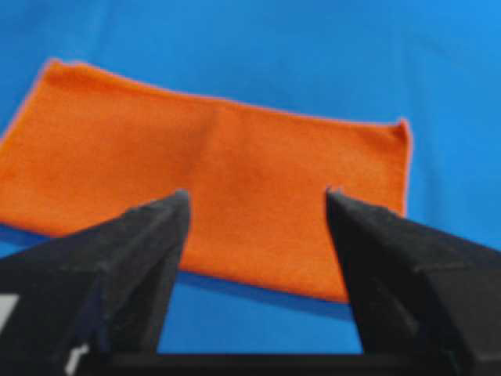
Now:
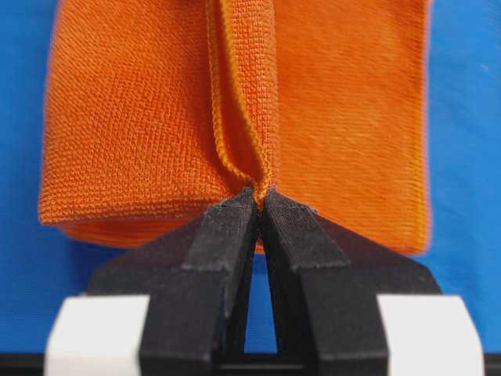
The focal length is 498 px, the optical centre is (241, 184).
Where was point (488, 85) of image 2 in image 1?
[413, 204]
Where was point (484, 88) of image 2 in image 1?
[410, 206]
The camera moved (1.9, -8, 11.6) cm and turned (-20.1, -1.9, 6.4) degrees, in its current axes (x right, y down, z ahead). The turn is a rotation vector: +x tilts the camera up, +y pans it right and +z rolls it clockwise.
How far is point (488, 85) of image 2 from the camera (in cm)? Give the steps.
Match in image 1: (413, 204)
Lens distortion: small
Corrected for the turn = (413, 204) rotated by (20.1, 1.9, -6.4) degrees = (433, 1)
Disparity in y = 1 - 85 = -84 px
Pixels from centre = 1 - 184 = -183 px
Depth = (focal length * move down - pixels from centre * move ahead) / disparity = (498 * (-8) - (-183) * 11.6) / (-84) = (-3984 - (-2122.8)) / (-84) = -1861.2 / (-84) = 22.2 cm
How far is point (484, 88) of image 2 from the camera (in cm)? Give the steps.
Match in image 1: (410, 206)
Lens distortion: small
Corrected for the turn = (410, 206) rotated by (20.1, 1.9, -6.4) degrees = (430, 4)
Disparity in y = 4 - 88 = -84 px
Pixels from centre = 4 - 184 = -180 px
Depth = (focal length * move down - pixels from centre * move ahead) / disparity = (498 * (-8) - (-180) * 11.6) / (-84) = (-3984 - (-2088)) / (-84) = -1896 / (-84) = 22.6 cm
